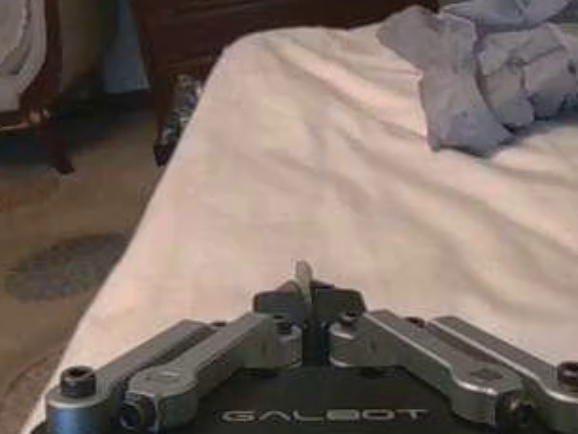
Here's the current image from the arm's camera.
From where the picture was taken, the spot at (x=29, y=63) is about 8.8 ft away.
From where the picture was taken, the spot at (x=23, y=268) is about 7.0 ft away.
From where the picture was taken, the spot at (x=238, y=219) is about 2.3 ft away.
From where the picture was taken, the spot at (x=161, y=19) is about 9.2 ft away.
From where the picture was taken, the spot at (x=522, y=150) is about 2.5 ft away.
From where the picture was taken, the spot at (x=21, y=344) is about 5.8 ft away.
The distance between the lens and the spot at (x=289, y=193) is 2.5 ft.
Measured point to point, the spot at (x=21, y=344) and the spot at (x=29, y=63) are 4.2 ft apart.
